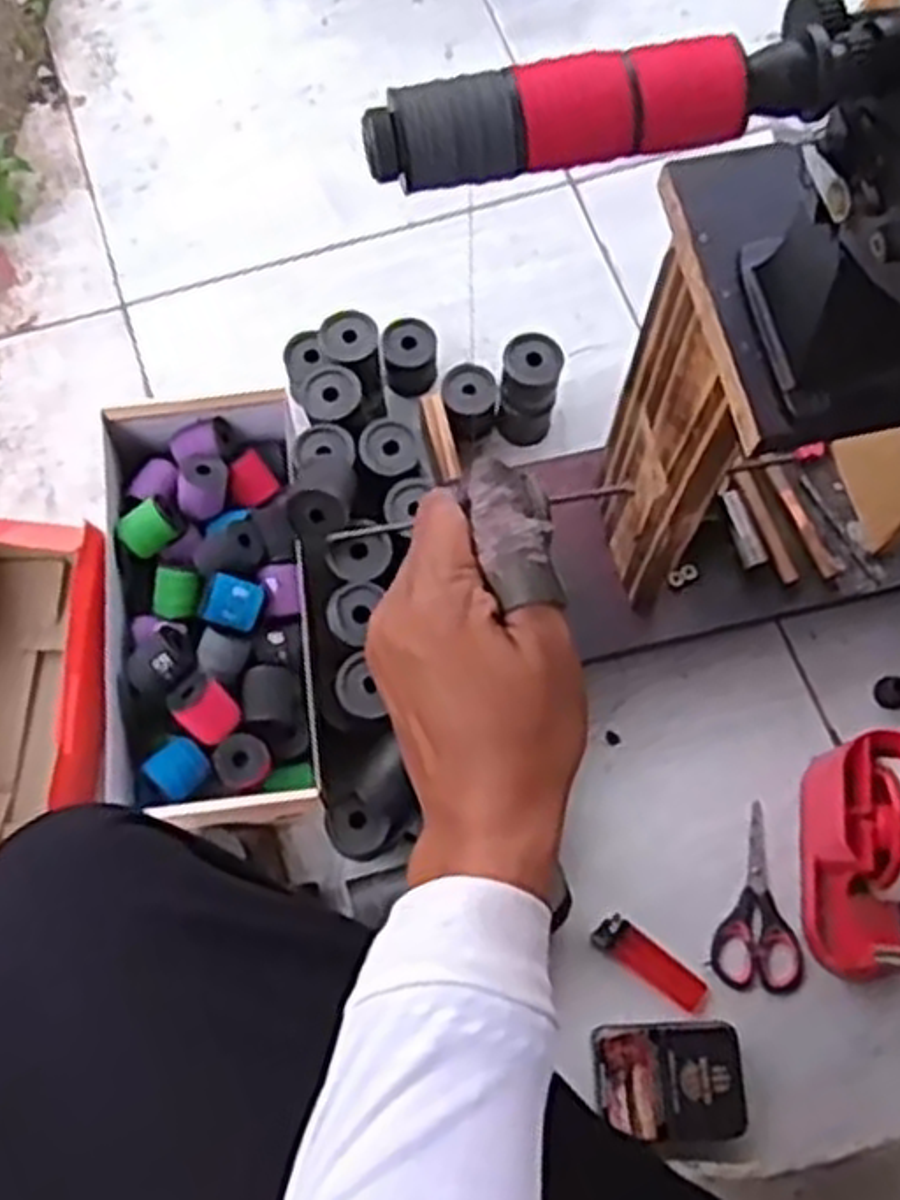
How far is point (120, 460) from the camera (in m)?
0.779
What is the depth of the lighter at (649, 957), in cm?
77.2
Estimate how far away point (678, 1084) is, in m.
0.721
